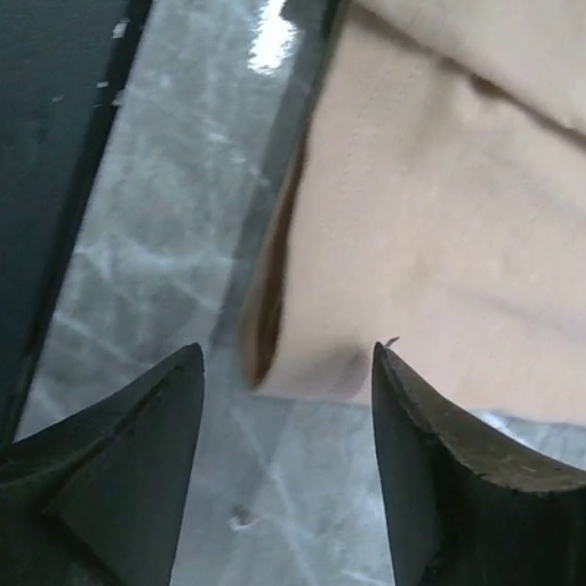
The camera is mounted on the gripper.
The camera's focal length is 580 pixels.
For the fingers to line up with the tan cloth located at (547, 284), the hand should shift 8.7cm to the right.
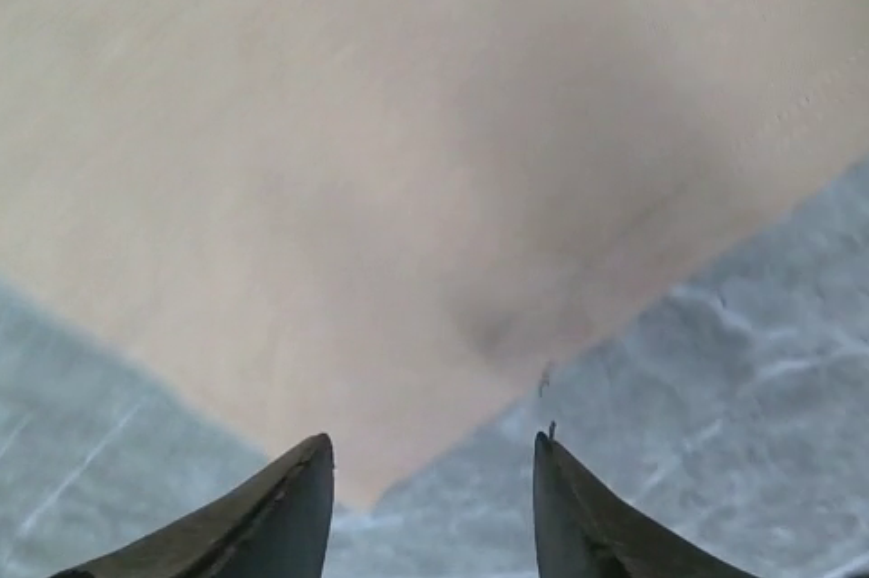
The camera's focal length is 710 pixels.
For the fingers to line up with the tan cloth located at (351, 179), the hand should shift 2.1cm to the left.
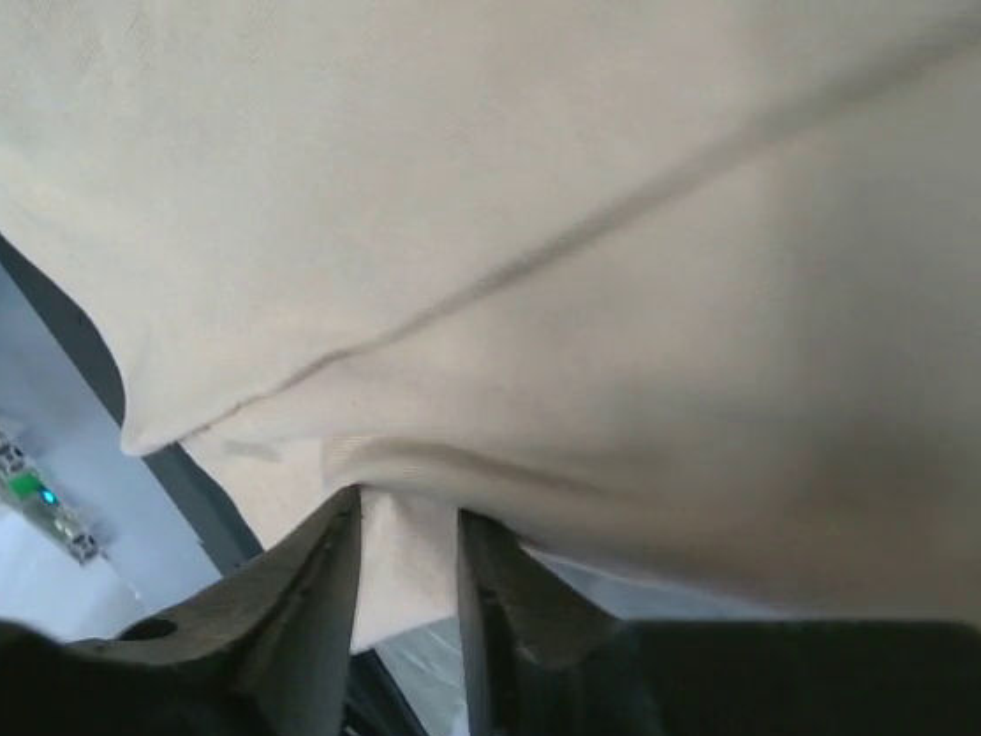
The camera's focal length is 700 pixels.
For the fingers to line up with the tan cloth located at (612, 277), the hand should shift 3.0cm to the right.
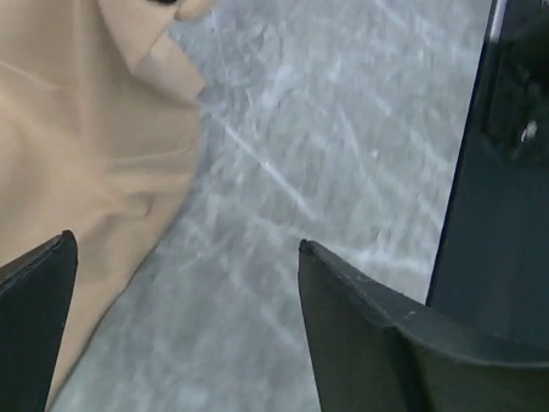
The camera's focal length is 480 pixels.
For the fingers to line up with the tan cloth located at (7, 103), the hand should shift 14.1cm to the left.
